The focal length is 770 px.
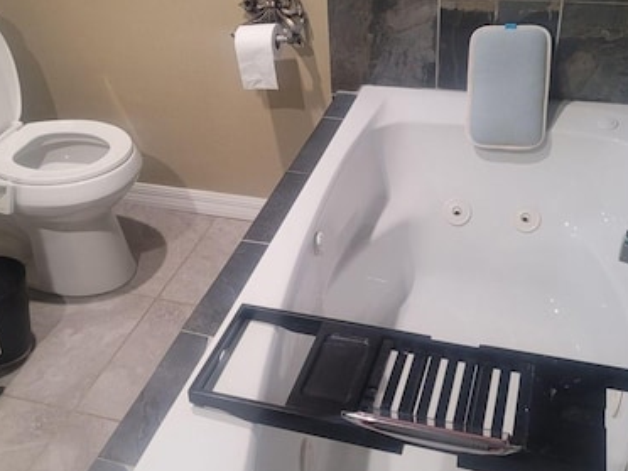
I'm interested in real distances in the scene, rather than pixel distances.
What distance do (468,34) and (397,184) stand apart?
423mm

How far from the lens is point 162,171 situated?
2566 millimetres

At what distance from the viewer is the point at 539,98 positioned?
6.10 ft

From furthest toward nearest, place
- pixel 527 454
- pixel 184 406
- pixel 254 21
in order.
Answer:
pixel 254 21, pixel 184 406, pixel 527 454

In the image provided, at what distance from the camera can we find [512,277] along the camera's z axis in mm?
1942

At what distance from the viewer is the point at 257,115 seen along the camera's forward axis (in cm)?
234

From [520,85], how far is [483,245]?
16.2 inches

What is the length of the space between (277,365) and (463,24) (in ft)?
3.57

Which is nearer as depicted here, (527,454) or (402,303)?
(527,454)

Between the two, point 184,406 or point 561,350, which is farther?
point 561,350

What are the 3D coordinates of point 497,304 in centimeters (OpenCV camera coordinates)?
(45, 17, 190)

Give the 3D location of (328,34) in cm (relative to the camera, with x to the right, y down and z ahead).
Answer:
(4, -55, 210)

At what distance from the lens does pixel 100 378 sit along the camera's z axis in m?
2.01

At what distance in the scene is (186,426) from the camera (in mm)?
1138

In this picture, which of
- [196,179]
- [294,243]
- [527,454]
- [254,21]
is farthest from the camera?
[196,179]

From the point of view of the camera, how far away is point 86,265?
7.30 ft

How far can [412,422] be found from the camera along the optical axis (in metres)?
1.00

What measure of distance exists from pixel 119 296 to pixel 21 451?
57 centimetres

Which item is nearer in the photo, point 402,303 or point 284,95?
point 402,303

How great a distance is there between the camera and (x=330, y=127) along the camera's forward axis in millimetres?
1961

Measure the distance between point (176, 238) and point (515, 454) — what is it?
170cm

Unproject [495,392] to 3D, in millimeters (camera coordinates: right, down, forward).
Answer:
(263, 227, 1142)

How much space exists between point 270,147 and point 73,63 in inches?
26.6
